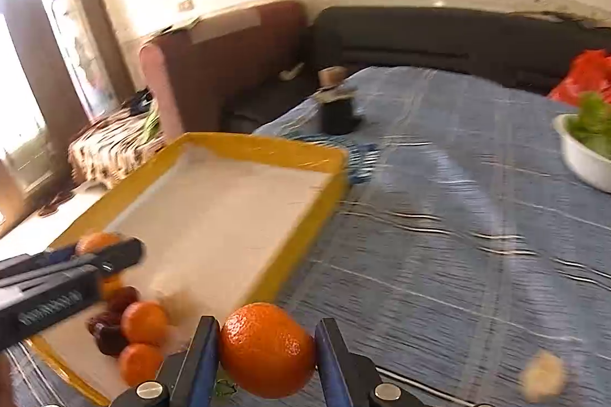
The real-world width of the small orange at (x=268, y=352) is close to 37 millimetres.
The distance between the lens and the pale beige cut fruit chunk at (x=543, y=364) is 150 millimetres.
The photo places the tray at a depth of 362 millimetres.
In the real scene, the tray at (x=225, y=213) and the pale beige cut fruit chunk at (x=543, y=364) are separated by 325 millimetres, point to point.
